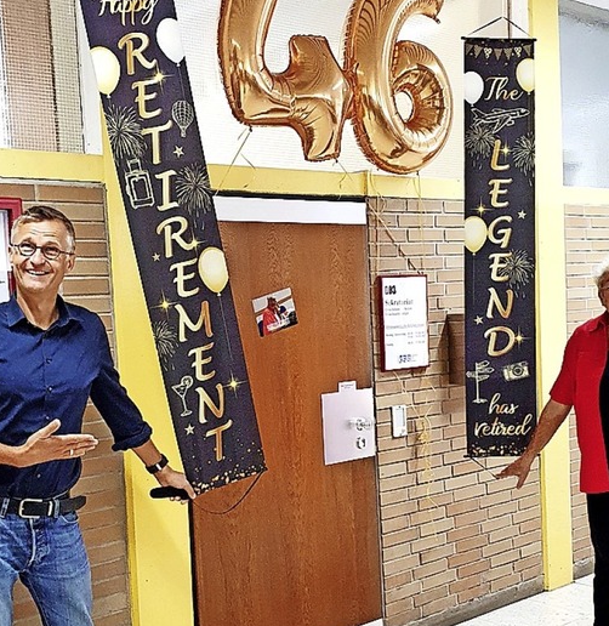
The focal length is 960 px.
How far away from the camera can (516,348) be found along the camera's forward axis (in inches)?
168

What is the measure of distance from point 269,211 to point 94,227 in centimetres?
83

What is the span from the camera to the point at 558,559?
5291 millimetres

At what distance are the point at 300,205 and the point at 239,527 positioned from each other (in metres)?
1.40

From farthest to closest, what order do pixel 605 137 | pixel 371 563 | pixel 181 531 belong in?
pixel 605 137, pixel 371 563, pixel 181 531

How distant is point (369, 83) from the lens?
4.13 meters

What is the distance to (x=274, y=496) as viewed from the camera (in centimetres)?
414

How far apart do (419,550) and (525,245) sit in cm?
158

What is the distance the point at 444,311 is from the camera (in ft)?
15.7

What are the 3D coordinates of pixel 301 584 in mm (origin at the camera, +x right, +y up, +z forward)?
(-14, -1208, 4235)

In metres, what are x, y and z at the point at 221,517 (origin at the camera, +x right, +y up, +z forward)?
(-0.34, -0.85, 3.95)

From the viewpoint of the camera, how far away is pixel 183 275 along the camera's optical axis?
315 centimetres

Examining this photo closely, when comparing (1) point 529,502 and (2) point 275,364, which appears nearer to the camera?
(2) point 275,364

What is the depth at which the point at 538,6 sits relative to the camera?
5.20 metres

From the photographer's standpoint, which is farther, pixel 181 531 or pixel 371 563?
pixel 371 563

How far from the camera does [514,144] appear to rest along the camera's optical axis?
4.23m

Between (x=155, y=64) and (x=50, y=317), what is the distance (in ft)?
2.86

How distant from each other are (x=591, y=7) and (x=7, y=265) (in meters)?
3.95

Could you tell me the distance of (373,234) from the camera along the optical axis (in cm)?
448

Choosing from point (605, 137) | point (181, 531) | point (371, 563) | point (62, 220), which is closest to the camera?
point (62, 220)

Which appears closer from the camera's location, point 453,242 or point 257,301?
point 257,301

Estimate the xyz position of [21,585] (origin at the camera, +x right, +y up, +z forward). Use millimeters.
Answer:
(-988, -951, 3350)

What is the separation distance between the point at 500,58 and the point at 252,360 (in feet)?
5.70
